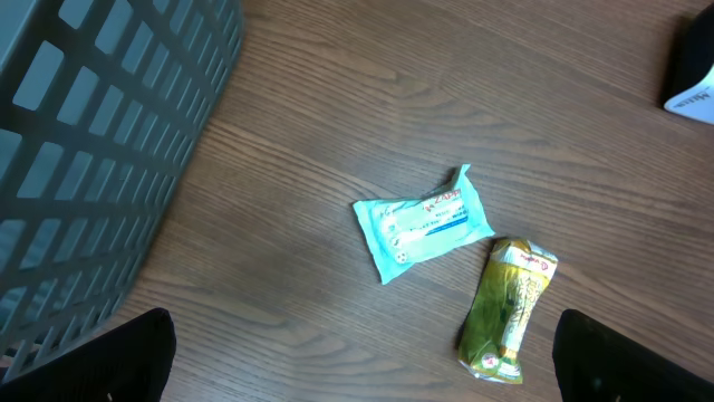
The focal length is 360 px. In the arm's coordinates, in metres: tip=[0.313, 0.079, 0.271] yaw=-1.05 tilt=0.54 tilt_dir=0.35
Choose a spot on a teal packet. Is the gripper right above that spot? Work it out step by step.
Teal packet: pixel (415, 229)
Going straight down, the gripper lands at: (329, 256)
Gap right in the picture ≈ 0.082 m
Gap up in the picture ≈ 0.028 m
Picture right, in the arm's axes = (cos(yaw), sin(yaw)) = (cos(-1.05), sin(-1.05)) = (0.498, -0.867)
Picture up, in the arm's axes = (-sin(yaw), cos(yaw)) = (0.867, 0.498)
Move = gap right × picture right + gap up × picture up = 0.082 × (0.498, -0.867) + 0.028 × (0.867, 0.498) = (0.065, -0.057) m
Target = tip + move = (0.313, 0.079) + (0.065, -0.057) = (0.378, 0.022) m
Distance to move = √(0.065² + (-0.057)²) = 0.086 m
Lined up (within 0.02 m)? 0.086 ≥ 0.02, so no
